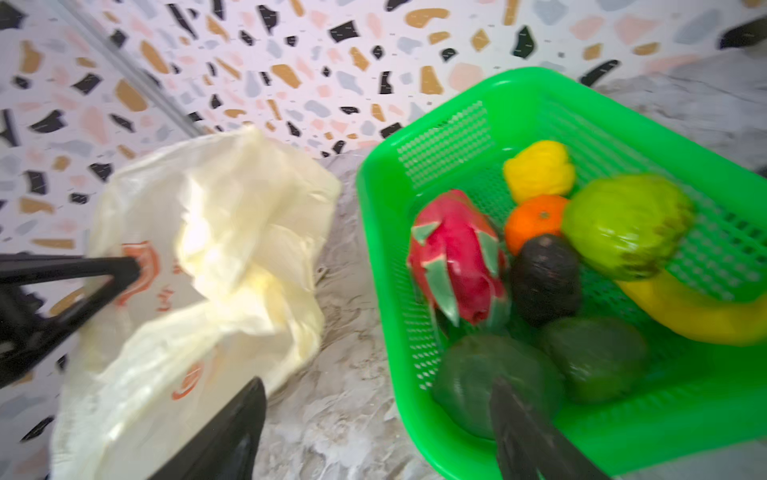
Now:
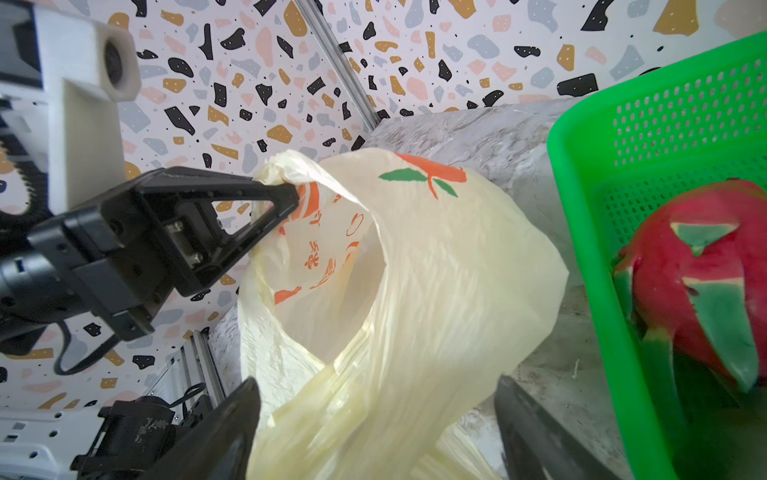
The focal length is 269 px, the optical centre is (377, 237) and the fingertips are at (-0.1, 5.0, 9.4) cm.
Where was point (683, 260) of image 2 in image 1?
[423, 249]
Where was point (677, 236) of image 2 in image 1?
[414, 235]
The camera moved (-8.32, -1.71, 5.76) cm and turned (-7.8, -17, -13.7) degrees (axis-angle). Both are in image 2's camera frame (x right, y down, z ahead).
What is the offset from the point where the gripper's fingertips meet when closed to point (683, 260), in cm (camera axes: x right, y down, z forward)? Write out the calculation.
In image 1: (423, 249)
Lens distortion: small
Corrected for the turn = (423, 249) rotated by (7.8, 17, 13.7) degrees = (511, 234)
Shift in x = 511 - 683 = -172 px
Pixels from centre = 511 - 377 = 134 px
Depth = (focal length × move right - pixels from centre × move ahead) / shift = (269 × (-8.32) - 134 × 5.76) / (-172) = (-2238.08 - 771.84) / (-172) = -3009.92 / (-172) = 17.5 cm
Right of the camera = (x - centre x) × depth / focal length = (683 - 377) × 17.5 / 269 = 19.9 cm
Down from the camera = (y - centre y) × depth / focal length = (260 - 237) × 17.5 / 269 = 1.5 cm
From the fingertips = (right, down, depth) - fingertips = (19.9, 1.5, 17.5) - (-0.1, 5.0, 9.4) = (20.0, -3.5, 8.1) cm
Between the fingers? no
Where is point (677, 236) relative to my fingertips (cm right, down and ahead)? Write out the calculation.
In image 1: (414, 235)
Lens distortion: small
Corrected for the turn = (414, 235) rotated by (7.8, 17, 13.7) degrees = (505, 216)
Shift in x = 505 - 677 = -172 px
Pixels from centre = 505 - 377 = 128 px
Depth = (focal length × move right - pixels from centre × move ahead) / shift = (269 × (-8.32) - 128 × 5.76) / (-172) = (-2238.08 - 737.28) / (-172) = -2975.36 / (-172) = 17.3 cm
Right of the camera = (x - centre x) × depth / focal length = (677 - 377) × 17.3 / 269 = 19.3 cm
Down from the camera = (y - centre y) × depth / focal length = (236 - 237) × 17.3 / 269 = -0.1 cm
From the fingertips = (right, down, depth) - fingertips = (19.3, -0.1, 17.3) - (-0.1, 5.0, 9.4) = (19.4, -5.1, 7.9) cm
Between the fingers? no
